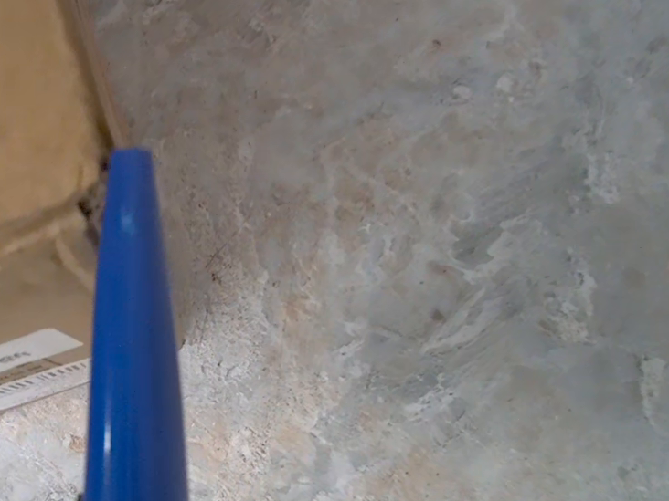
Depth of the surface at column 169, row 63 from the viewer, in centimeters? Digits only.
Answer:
27.9
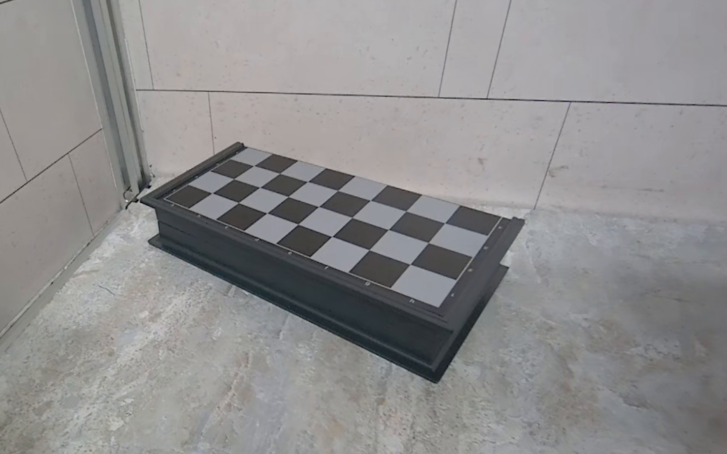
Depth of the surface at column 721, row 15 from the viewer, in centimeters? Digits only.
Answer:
42.2
